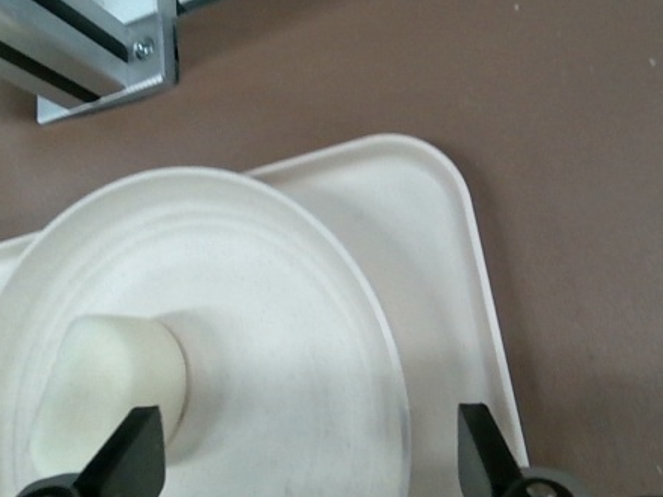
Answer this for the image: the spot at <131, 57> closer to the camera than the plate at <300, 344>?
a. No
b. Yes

a

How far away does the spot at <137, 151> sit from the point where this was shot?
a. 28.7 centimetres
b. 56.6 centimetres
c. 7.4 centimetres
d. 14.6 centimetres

a

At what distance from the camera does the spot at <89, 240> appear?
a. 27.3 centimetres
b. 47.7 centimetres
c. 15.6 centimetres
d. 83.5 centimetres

a

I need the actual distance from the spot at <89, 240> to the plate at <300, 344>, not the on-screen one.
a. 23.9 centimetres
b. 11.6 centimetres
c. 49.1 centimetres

b

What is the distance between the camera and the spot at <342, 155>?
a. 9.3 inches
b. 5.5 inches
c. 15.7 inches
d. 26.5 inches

a

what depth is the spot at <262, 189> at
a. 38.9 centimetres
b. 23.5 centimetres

b

